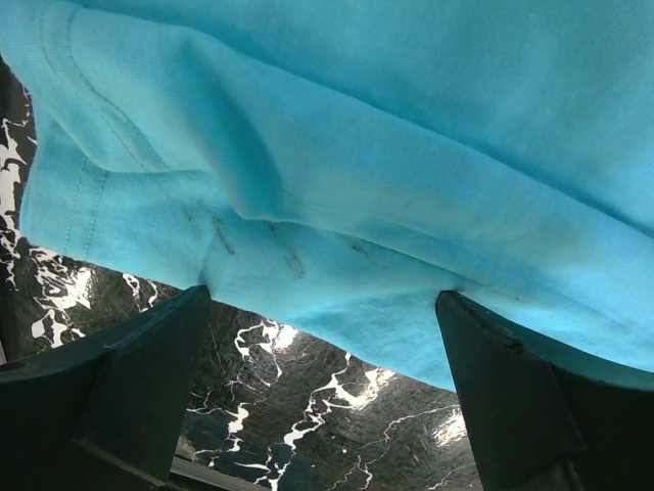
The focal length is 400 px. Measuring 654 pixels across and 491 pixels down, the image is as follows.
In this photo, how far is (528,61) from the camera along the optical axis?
4.00 inches

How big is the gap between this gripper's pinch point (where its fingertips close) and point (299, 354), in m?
0.047

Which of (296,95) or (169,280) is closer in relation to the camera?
(296,95)

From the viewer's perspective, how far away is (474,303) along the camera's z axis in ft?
0.426

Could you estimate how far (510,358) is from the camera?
0.095 meters

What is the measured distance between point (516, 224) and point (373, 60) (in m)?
0.064

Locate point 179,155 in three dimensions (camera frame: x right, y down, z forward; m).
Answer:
(-0.045, -0.028, 0.118)

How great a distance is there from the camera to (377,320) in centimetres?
15.7

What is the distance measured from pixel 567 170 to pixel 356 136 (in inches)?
2.49

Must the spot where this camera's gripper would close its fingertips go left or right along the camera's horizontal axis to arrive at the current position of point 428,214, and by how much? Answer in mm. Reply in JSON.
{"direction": "right", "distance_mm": 32}

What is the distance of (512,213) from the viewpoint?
118mm

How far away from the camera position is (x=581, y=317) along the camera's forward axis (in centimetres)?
13.8

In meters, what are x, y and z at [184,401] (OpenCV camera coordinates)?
(-0.046, 0.048, 0.126)

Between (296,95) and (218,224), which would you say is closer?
(296,95)

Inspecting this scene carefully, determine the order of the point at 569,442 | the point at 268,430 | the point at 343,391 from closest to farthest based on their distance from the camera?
the point at 569,442
the point at 343,391
the point at 268,430

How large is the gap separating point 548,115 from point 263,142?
0.261 ft

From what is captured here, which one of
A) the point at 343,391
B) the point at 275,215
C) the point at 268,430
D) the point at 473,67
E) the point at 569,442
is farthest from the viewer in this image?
the point at 268,430

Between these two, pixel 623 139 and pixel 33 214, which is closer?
pixel 623 139

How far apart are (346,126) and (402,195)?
0.026 m

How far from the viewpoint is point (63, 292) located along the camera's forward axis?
0.181 m

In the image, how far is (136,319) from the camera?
0.353ft

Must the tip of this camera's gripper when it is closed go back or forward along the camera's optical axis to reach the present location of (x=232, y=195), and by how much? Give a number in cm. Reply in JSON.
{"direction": "back", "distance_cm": 2.7}

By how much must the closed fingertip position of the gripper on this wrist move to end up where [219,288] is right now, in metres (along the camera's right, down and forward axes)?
(-0.040, -0.004, 0.003)

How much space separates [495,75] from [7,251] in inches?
7.86

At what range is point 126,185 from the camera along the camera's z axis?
0.132 meters

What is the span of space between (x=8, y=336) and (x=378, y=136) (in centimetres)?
22.1

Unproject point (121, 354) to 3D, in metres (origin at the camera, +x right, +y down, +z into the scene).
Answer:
(-0.045, 0.023, 0.086)
